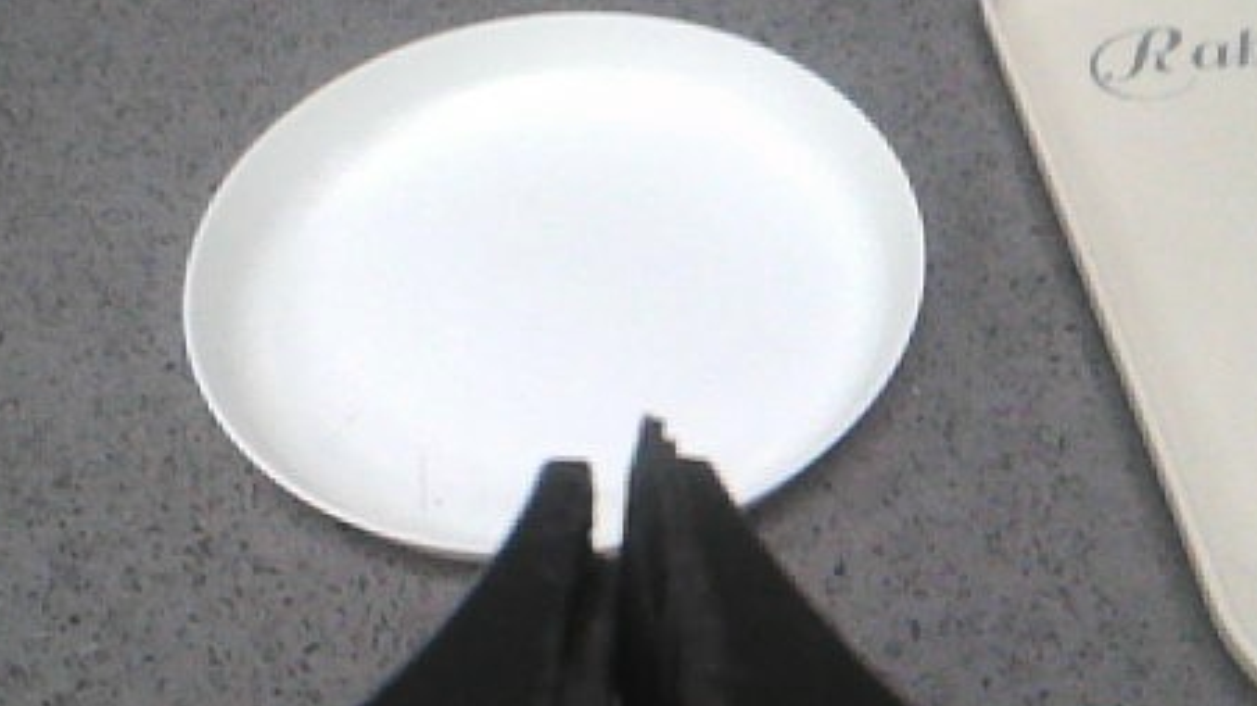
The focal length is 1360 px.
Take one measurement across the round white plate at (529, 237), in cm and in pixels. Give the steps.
Physical size ≈ 18.2 cm
Opposite edges: (183, 312), (920, 250)
Apparent size = √((920 − 183)² + (312 − 250)²) = 740 px
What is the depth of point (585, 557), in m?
0.108
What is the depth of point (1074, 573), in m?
0.291
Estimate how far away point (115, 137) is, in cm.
41.9
